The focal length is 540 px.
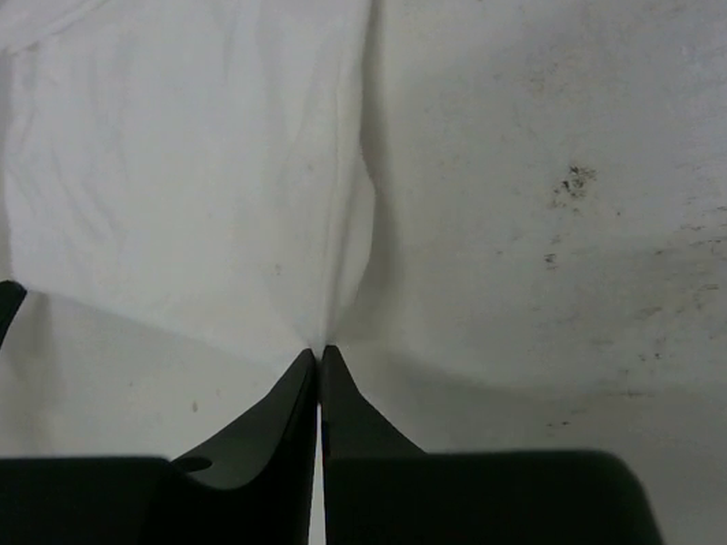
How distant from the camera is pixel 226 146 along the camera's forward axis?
0.690 feet

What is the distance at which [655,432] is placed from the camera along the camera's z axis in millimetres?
118

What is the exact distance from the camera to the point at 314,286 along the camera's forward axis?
7.26 inches

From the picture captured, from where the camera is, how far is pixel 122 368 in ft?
0.995

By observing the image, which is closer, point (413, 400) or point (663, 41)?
point (663, 41)

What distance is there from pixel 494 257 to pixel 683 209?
44 mm

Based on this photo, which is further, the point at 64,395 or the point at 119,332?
the point at 64,395

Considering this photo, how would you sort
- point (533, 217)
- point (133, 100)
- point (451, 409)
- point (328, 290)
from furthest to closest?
1. point (133, 100)
2. point (328, 290)
3. point (451, 409)
4. point (533, 217)

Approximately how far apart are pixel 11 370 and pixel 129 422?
250mm

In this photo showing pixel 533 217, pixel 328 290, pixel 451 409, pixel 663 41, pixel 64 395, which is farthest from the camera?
pixel 64 395

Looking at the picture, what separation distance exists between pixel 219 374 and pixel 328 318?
8.0cm

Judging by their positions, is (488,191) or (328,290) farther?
(328,290)

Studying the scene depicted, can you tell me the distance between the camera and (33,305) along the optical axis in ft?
1.328

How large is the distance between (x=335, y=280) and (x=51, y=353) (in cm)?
31.6

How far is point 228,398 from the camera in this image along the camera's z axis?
0.231 meters

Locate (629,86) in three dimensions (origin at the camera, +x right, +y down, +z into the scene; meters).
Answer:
(0.055, -0.039, 0.115)

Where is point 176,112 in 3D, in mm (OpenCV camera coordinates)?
(-82, -70, 233)

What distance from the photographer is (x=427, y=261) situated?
0.504ft

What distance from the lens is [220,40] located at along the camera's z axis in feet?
0.677

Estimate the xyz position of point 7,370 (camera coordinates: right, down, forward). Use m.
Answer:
(-0.336, 0.093, 0.484)

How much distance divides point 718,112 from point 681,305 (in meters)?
0.038

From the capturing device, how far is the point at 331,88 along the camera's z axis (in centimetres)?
16.9

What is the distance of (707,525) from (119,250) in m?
0.275
